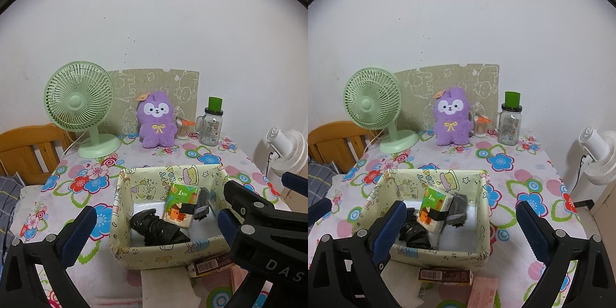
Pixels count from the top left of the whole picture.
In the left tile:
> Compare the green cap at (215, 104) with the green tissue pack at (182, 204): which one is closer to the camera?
the green tissue pack
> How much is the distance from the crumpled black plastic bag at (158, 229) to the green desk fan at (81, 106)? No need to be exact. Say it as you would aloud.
fourteen inches
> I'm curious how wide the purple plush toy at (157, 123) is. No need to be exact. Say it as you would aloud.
five inches
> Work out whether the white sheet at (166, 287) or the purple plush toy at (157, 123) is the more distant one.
the purple plush toy
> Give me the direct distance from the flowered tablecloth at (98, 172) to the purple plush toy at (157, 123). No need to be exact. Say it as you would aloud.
ten inches
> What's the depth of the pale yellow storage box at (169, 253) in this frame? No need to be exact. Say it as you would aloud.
five inches
